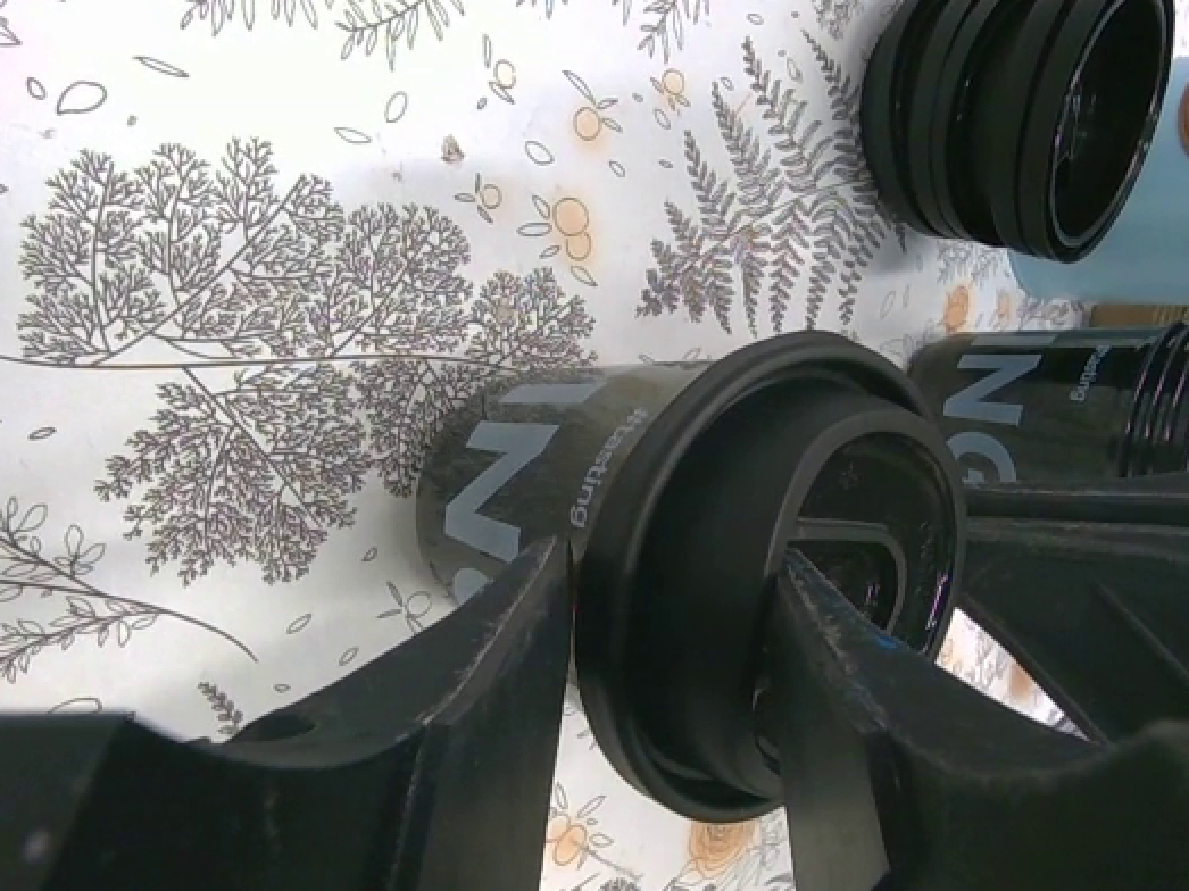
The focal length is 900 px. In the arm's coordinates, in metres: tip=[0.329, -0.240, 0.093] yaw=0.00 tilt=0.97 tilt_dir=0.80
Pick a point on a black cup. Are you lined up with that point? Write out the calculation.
Black cup: pixel (680, 473)
Where the gripper would land if lowered straight down: (491, 503)
Gap right in the image: about -0.001 m
Gap up in the image: about 0.018 m
Image right, in the arm's axes = (cos(yaw), sin(yaw)) = (cos(0.00), sin(0.00)) = (1.000, 0.000)
Image up, in the arm's axes = (-sin(yaw), cos(yaw)) = (0.000, 1.000)
Move = gap right * image right + gap up * image up = -0.001 * (1.000, 0.000) + 0.018 * (0.000, 1.000) = (-0.001, 0.018) m
New position = tip + move = (0.329, -0.240) + (-0.001, 0.018) = (0.328, -0.222) m
Length of the move = sqrt((-0.001)^2 + 0.018^2) = 0.018 m
Lined up (within 0.02 m)? 0.018 < 0.02, so yes
